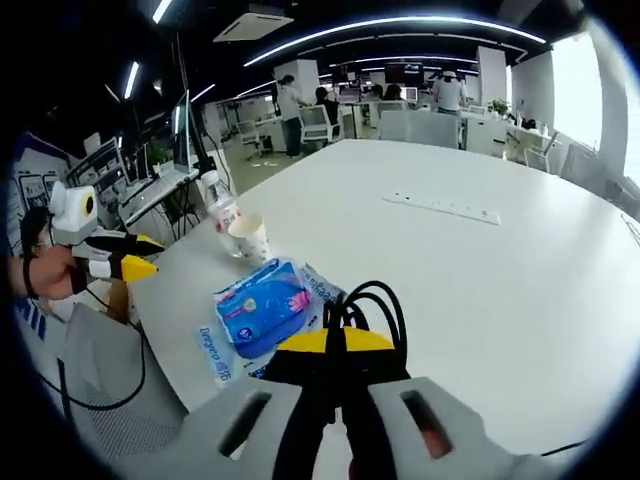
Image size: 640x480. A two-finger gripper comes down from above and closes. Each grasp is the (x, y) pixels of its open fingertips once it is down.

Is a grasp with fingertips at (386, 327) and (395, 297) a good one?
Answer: No

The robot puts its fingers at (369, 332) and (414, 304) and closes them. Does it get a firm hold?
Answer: Yes

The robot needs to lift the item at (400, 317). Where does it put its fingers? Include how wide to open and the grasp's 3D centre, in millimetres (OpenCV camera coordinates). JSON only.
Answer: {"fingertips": [[376, 323], [407, 305]], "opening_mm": 51, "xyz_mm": [81, 106, 255]}

